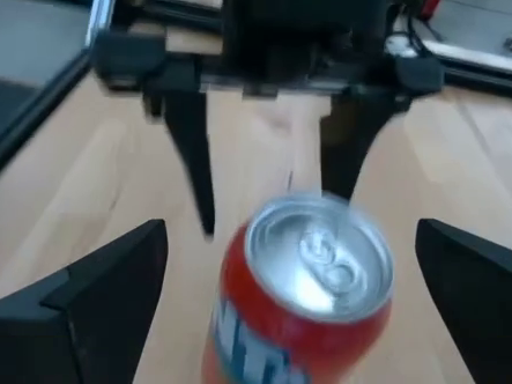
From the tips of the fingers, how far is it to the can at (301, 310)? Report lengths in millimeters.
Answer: 23
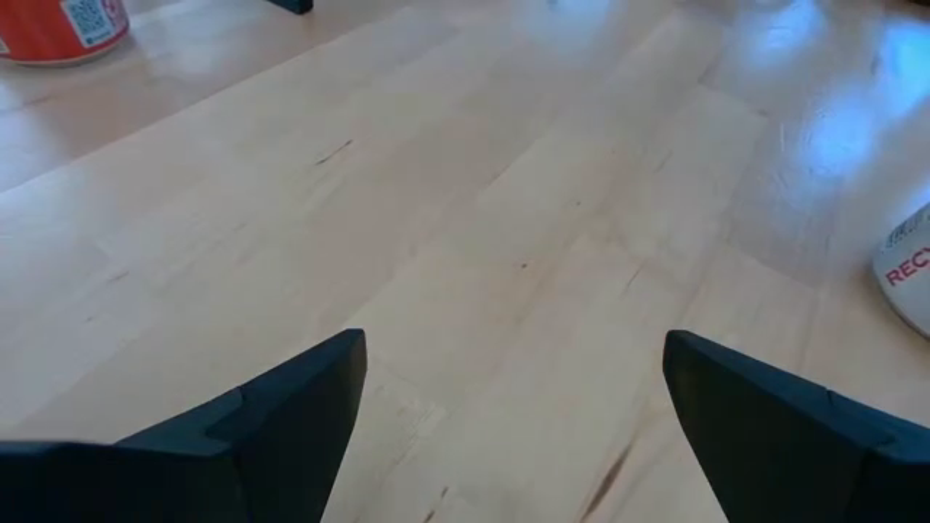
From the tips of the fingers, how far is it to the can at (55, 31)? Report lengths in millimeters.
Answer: 253
